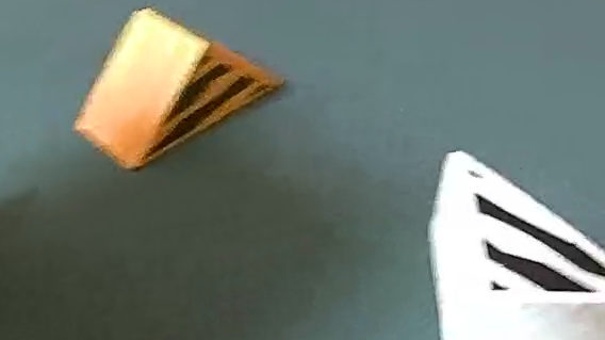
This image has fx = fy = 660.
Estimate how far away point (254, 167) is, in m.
0.179
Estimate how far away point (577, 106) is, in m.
0.188
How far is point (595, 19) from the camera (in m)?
0.220
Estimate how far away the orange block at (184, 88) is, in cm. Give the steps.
Real size ≈ 3.8 cm
Edge pixels: (145, 163), (210, 41)
Size in pixels = √((210 − 145)² + (163 − 41)²) = 138 px
Distance = focal length × real size ÷ size in pixels = 660 × 3.8 ÷ 138 = 18.2 cm
